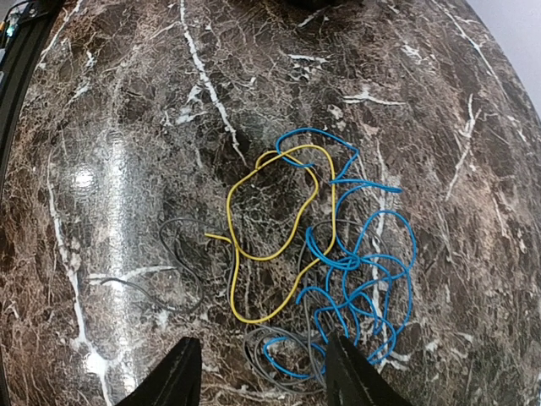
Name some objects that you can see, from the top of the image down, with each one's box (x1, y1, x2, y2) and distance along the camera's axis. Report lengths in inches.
- blue wire: [263, 128, 418, 380], 8.0 in
- gray wire: [243, 241, 326, 395], 7.3 in

